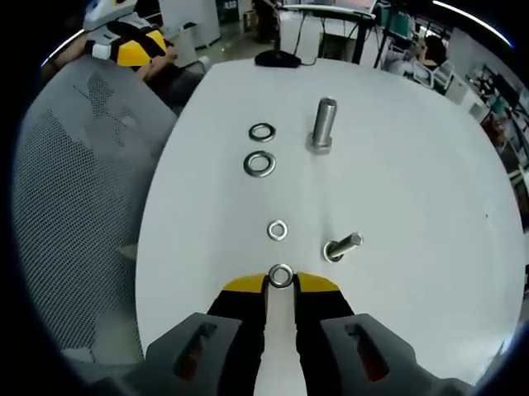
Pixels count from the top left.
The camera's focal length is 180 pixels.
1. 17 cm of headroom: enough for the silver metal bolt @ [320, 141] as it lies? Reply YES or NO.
YES
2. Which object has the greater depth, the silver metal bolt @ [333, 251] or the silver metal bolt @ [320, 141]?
the silver metal bolt @ [320, 141]
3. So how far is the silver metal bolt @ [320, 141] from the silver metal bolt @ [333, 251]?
roughly 12.3 cm
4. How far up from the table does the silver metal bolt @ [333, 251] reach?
roughly 6.2 cm
